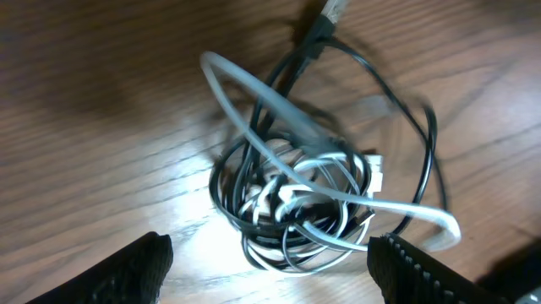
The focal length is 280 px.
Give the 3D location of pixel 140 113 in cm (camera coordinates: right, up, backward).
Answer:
(-6.6, 2.0, -13.8)

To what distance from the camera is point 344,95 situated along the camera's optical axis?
166mm

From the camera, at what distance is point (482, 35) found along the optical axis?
18.2 centimetres

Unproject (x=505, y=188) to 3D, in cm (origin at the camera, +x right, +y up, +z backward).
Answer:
(20.1, -3.2, -23.5)

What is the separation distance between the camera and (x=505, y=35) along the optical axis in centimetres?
18.7

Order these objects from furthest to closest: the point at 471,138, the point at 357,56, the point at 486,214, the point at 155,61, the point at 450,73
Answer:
the point at 486,214
the point at 471,138
the point at 450,73
the point at 357,56
the point at 155,61

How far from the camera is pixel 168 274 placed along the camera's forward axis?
16.9 centimetres

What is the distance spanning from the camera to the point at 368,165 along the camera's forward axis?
7.05 inches

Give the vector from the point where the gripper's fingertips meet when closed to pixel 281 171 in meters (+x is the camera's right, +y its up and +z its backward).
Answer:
(0.006, 0.022, -0.071)

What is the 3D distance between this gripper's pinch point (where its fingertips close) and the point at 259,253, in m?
0.094

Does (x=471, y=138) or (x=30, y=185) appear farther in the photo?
(x=471, y=138)

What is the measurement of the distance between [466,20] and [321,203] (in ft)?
0.491

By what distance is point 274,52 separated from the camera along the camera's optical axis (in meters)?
0.147

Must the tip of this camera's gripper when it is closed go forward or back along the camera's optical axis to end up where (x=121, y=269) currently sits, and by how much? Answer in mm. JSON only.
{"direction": "back", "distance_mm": 27}

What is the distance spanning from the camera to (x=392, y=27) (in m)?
0.162

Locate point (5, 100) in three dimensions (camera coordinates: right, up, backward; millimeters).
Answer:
(-119, 23, -121)

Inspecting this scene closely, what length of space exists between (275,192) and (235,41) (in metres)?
0.088

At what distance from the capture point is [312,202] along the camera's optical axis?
174 millimetres

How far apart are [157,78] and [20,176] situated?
81 mm

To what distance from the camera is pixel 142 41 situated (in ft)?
0.423

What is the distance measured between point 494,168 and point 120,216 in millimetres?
278

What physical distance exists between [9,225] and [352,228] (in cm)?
19.1

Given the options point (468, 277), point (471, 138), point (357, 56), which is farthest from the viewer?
point (468, 277)

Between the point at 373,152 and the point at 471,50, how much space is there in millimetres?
95

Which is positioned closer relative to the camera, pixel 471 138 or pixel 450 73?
pixel 450 73

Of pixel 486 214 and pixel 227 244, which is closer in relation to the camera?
pixel 227 244

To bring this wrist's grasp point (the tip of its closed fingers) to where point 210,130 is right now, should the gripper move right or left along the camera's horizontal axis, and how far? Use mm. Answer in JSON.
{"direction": "left", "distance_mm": 33}
